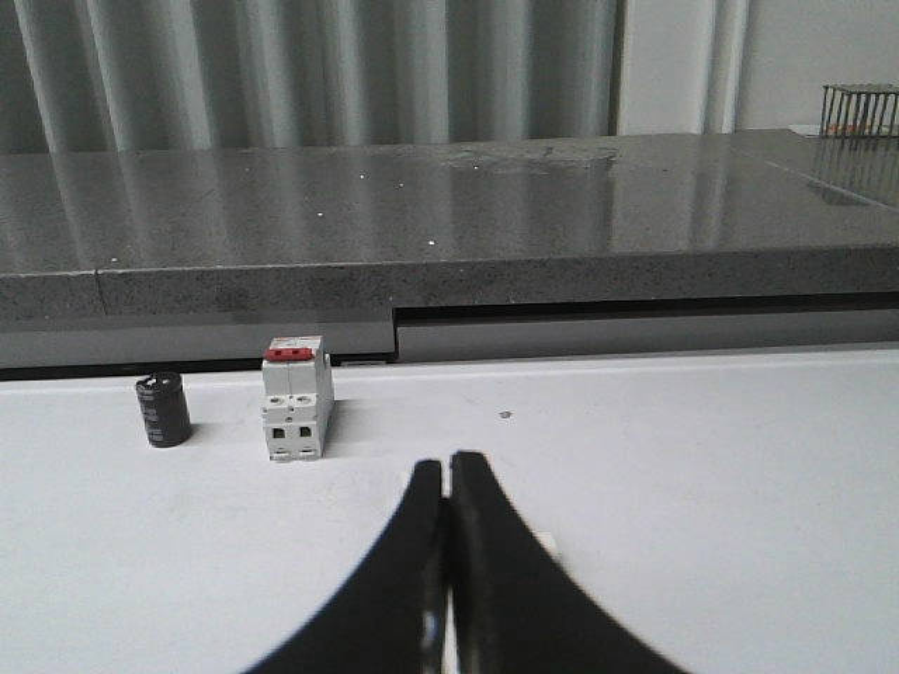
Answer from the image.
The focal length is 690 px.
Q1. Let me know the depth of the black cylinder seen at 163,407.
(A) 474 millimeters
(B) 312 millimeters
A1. (A)

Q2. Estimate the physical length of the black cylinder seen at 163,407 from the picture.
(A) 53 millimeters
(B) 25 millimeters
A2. (A)

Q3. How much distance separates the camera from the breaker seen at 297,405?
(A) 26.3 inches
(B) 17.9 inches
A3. (B)

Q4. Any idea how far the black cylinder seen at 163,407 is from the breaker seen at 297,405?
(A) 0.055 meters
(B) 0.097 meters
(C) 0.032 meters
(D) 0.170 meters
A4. (B)

